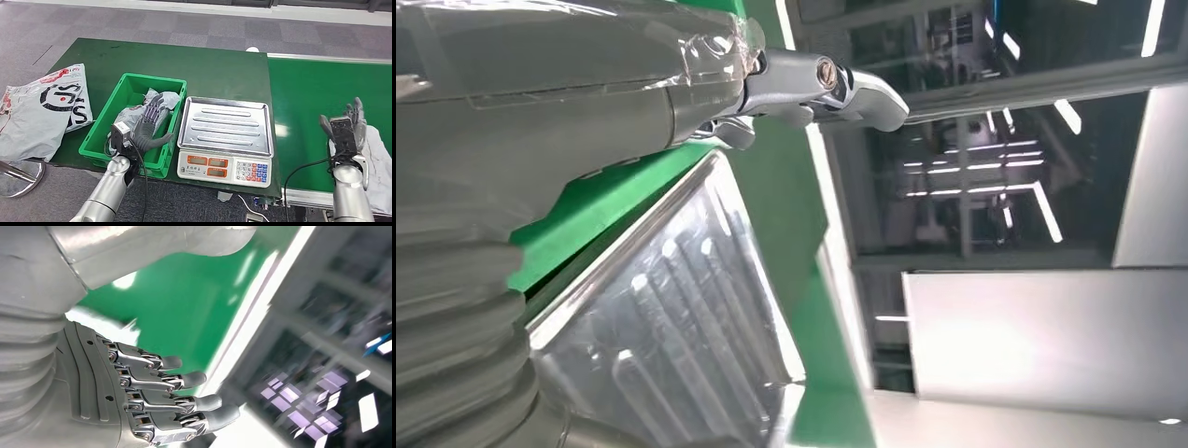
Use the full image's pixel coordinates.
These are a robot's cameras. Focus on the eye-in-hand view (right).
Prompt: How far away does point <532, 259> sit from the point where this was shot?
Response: 16.4 centimeters

